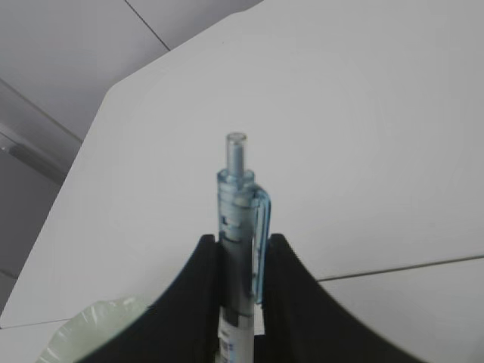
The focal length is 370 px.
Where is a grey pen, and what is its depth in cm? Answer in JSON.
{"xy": [244, 203], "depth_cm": 10.1}
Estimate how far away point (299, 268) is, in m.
0.09
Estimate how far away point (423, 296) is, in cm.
27.1
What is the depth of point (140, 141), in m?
0.70
